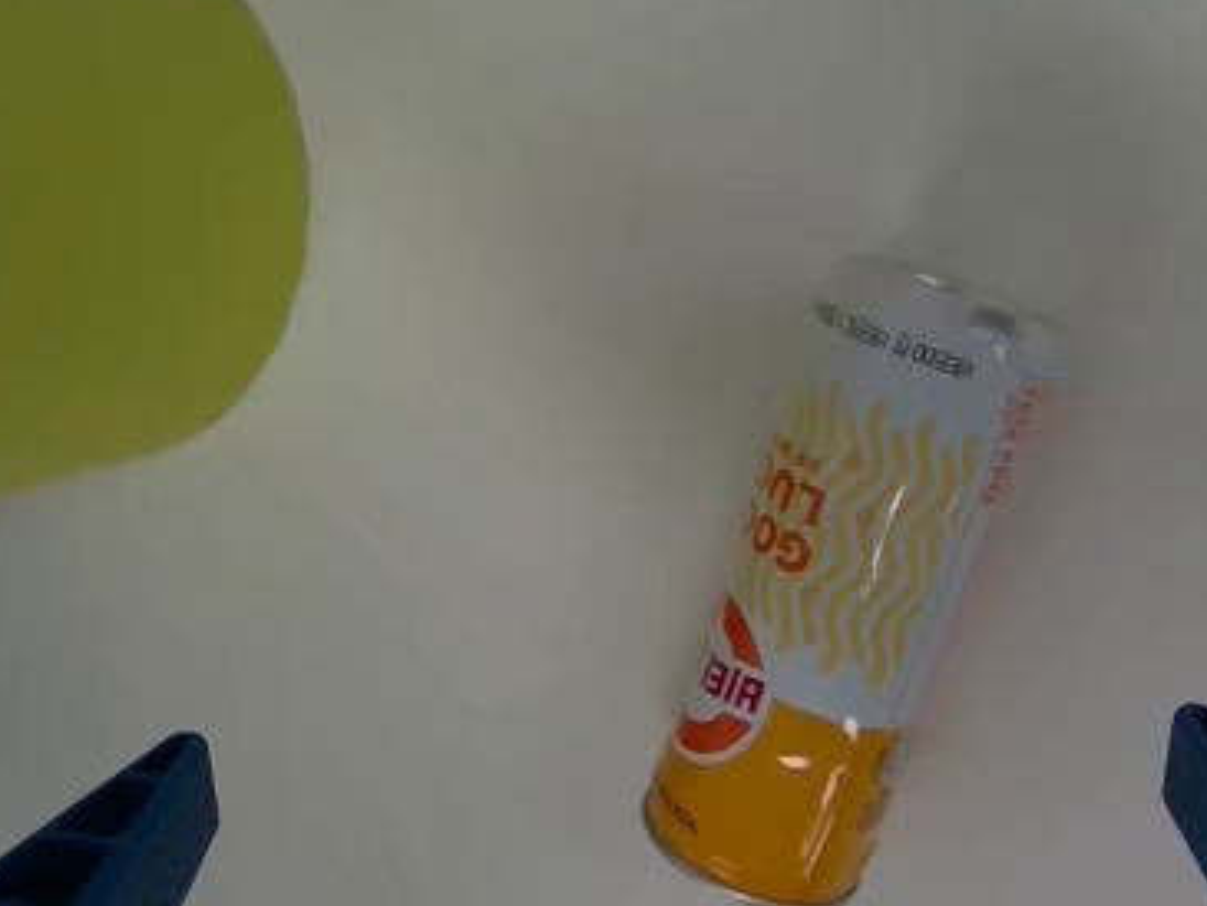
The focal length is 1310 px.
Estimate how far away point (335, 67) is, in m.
0.36
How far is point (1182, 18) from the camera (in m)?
0.27
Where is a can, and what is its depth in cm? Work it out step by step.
Pixel: (851, 629)
Endpoints: (727, 891), (952, 287)
Apparent span = sqrt((952 - 727)**2 + (891 - 287)**2) = 645 px
Real span ~ 13.2 cm
Distance from the camera = focal length * real span / apparent span = 1310 * 13.2 / 645 = 26.8 cm
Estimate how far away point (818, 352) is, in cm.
26.2
